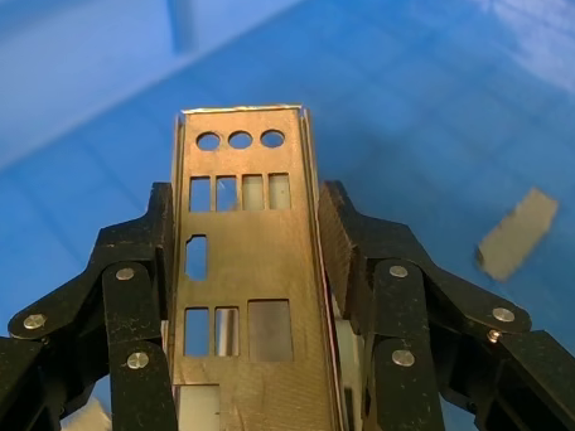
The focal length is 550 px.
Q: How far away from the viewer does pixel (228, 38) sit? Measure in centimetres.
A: 27.0 cm
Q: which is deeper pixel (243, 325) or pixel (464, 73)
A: pixel (464, 73)
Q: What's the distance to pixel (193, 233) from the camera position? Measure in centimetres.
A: 15.9 cm
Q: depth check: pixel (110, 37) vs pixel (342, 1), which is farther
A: pixel (342, 1)
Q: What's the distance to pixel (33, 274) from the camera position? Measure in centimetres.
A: 19.4 cm
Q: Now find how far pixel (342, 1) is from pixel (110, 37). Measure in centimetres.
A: 13.4 cm
